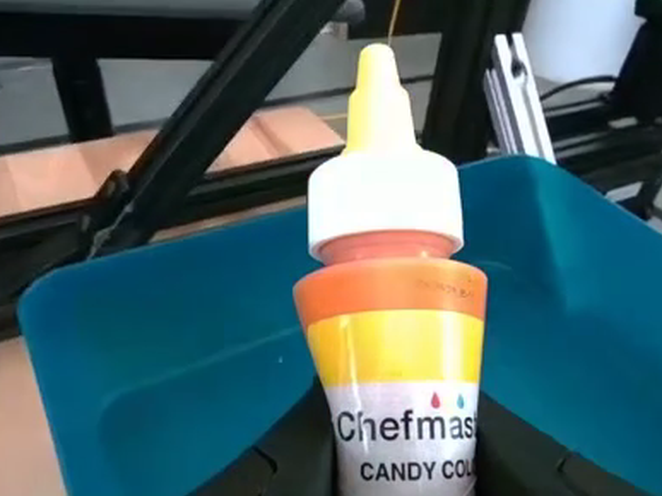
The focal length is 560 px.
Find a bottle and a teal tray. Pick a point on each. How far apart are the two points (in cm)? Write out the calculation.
Bottle: at (392, 301), depth ≈ 8.1 cm
Teal tray: at (650, 363), depth ≈ 26.4 cm
Gap across the image ≈ 14.4 cm
Depth gap = 26.4 - 8.1 = 18.3 cm
Distance = √(gap across the image² + depth gap²) = √(14.4² + 18.3²) = 23.3 cm
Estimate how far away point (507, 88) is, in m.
0.302
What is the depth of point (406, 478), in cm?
7.7
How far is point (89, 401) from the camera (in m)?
0.223
